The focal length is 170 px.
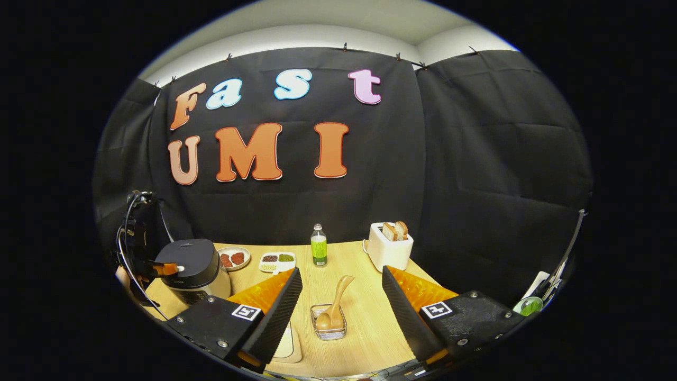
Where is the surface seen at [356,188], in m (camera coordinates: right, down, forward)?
(0.086, -0.040, 0.884)

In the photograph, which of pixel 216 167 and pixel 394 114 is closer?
pixel 216 167

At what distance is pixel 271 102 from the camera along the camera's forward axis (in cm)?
71.5

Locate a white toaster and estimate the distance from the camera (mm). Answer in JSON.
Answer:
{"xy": [389, 247], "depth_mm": 540}

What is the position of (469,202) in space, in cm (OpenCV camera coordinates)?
(65.5, 4.6, 67.3)

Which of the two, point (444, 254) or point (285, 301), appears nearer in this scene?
point (285, 301)

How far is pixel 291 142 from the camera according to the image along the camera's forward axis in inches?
30.67

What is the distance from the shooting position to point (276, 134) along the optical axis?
2.496 ft

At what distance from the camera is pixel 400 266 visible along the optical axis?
55.3 cm

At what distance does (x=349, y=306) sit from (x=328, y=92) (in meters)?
1.062

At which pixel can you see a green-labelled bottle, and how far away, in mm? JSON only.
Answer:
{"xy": [318, 245], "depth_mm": 628}

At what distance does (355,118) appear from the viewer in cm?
80.9

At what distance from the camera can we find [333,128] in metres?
0.792

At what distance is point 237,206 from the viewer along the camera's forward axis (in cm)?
81.1

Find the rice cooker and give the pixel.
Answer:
[194, 270]

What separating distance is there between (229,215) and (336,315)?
823mm

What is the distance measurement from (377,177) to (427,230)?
19.55 inches

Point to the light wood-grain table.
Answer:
(365, 328)

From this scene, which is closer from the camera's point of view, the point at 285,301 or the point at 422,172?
the point at 285,301

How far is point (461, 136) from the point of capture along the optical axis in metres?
0.682

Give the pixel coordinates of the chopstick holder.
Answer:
(330, 335)

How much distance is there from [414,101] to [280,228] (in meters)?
1.212
